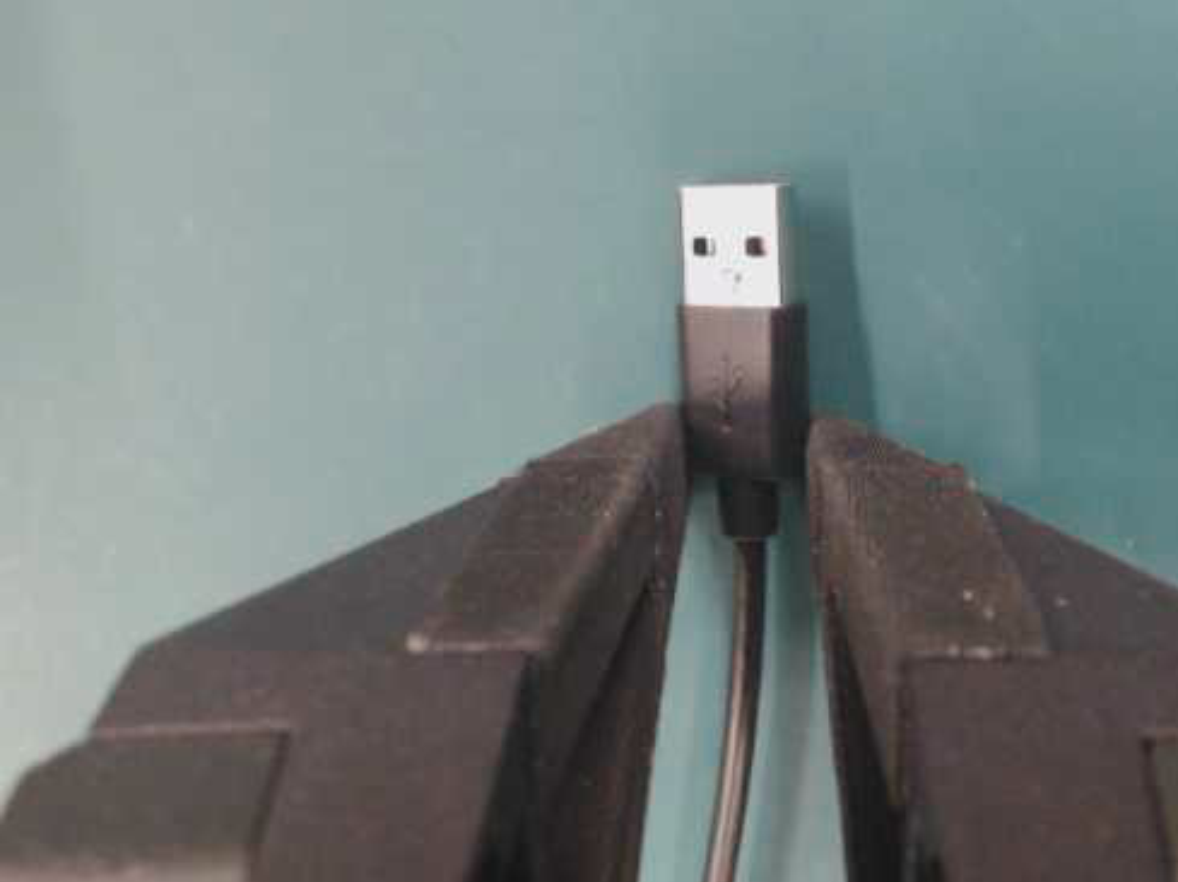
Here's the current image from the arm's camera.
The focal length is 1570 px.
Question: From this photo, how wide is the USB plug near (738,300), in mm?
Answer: Around 15 mm across.

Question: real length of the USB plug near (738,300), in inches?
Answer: Somewhere around 1.3 in.

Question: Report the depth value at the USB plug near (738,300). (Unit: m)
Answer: The depth is 0.177 m.

